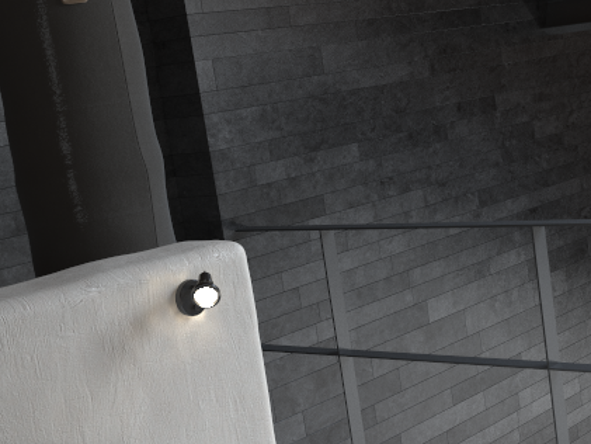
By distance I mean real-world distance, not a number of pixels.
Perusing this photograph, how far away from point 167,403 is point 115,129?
1065mm

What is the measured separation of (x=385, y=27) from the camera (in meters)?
5.55

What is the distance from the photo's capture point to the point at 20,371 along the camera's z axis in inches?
104

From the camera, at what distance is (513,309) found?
20.4 feet

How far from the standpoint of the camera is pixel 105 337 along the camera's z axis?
278cm

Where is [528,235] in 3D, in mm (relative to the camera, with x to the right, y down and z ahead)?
(1198, 66, 6336)

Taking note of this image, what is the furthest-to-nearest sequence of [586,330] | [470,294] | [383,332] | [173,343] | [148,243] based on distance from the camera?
[586,330]
[470,294]
[383,332]
[148,243]
[173,343]

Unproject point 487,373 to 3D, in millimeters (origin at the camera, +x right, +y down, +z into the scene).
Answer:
(946, 744, 6062)

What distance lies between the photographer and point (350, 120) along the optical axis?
5.37 metres

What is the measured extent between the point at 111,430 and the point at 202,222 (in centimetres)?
217

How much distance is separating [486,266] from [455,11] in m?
1.23

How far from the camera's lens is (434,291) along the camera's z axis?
577 cm

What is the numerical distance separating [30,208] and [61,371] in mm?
1129

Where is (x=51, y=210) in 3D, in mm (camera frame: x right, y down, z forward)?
(-692, -31, 3677)

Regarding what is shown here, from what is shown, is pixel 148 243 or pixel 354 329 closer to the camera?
pixel 148 243

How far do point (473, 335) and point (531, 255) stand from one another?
64cm

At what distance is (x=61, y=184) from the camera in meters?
3.65

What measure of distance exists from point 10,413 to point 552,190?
4.39 m

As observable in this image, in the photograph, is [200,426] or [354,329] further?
[354,329]

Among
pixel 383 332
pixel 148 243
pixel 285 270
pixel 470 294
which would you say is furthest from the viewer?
pixel 470 294

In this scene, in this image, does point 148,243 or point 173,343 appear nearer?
point 173,343

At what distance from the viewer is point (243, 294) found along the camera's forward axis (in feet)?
10.0

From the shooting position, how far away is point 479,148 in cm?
604
